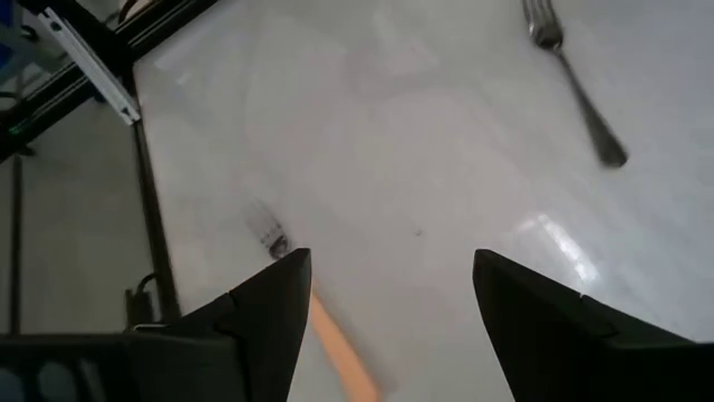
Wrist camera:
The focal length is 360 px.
Would the gripper still be short of the fork at 541,18 after advancing 60cm in the direction it points? Answer in JSON.

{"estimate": false}

Should the hand be moved left or right to match up with the fork at 541,18? Answer in JSON.

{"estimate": "right"}

how far is the fork at 541,18 off the gripper line vertically in the hand cam
Use centimetres. No need to be exact. Answer in JSON. Use signs: + is down.

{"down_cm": -10}

